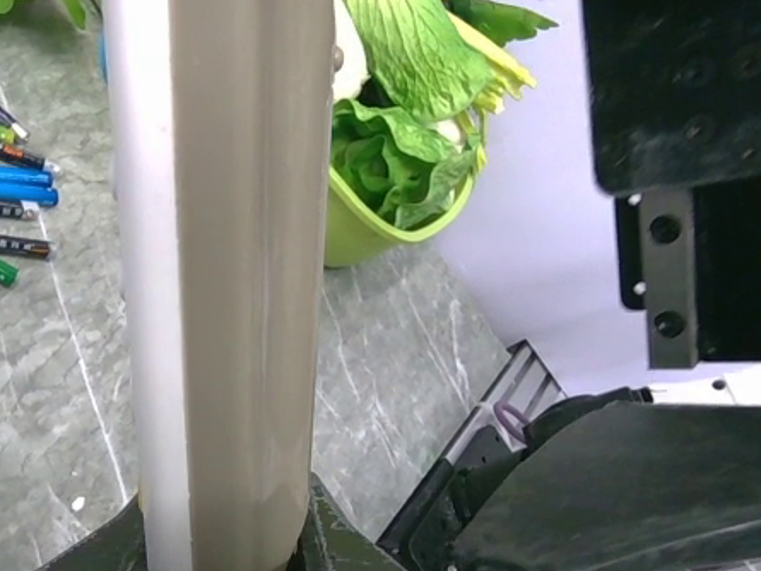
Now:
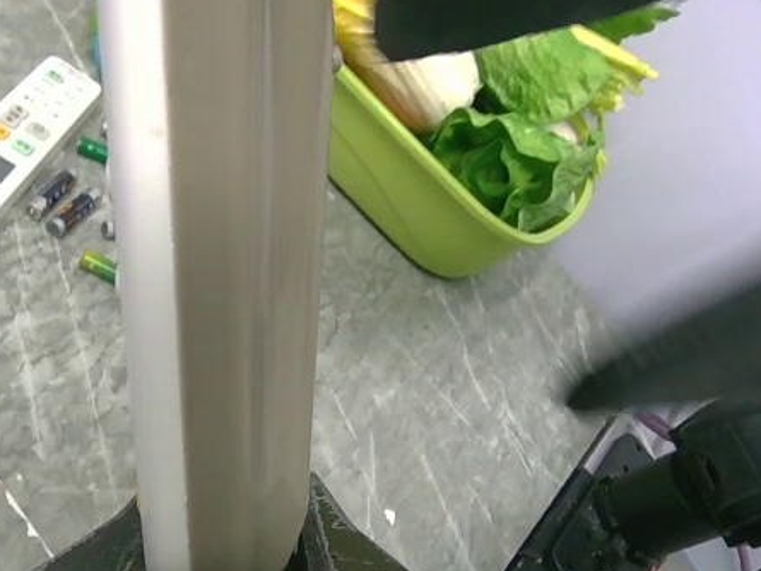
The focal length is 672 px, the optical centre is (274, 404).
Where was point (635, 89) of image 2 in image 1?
[515, 94]
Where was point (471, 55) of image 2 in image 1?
[360, 43]
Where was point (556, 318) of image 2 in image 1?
[431, 310]
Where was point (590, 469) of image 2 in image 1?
[451, 459]
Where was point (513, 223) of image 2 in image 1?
[391, 219]
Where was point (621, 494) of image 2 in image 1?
[476, 485]
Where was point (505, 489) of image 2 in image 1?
[368, 481]
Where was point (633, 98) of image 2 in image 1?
[513, 102]
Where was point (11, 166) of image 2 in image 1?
out of view
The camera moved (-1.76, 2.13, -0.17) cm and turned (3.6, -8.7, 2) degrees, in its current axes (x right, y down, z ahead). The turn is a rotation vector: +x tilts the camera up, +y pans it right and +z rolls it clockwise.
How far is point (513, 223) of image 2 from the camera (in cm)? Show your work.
Match in image 1: (391, 219)
Lens distortion: small
Corrected for the turn = (391, 219) rotated by (-3.6, 8.7, -2) degrees = (491, 252)
Shift in y = 252 - 223 = 29 px
Pixels from centre = 252 - 404 = -152 px
Depth = (focal length * move down - pixels from centre * move ahead) / shift = (672 * 2.13 - (-152) * (-0.17)) / 29 = (1431.36 - 25.84) / 29 = 1405.52 / 29 = 48.5 cm
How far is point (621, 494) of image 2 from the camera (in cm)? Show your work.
Match in image 1: (476, 485)
Lens distortion: small
Corrected for the turn = (476, 485) rotated by (-3.6, 8.7, -2) degrees = (600, 525)
Shift in y = 525 - 494 = 31 px
Pixels from centre = 525 - 404 = 121 px
Depth = (focal length * move down - pixels from centre * move ahead) / shift = (672 * 2.13 - 121 * (-0.17)) / 31 = (1431.36 - (-20.57)) / 31 = 1451.93 / 31 = 46.8 cm
